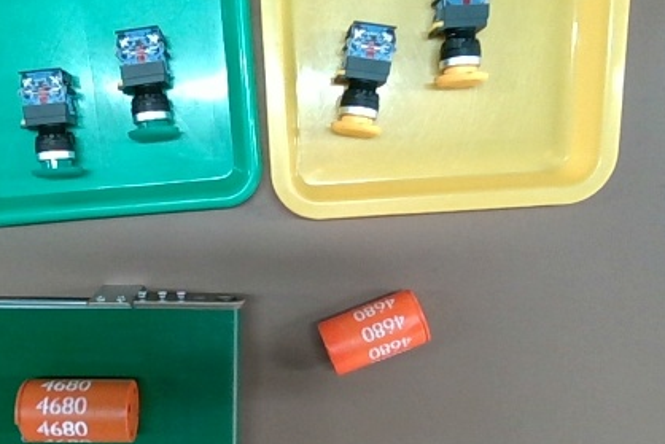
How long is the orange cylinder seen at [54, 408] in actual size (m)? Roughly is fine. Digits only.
0.09

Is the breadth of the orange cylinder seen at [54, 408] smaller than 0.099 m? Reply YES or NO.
YES

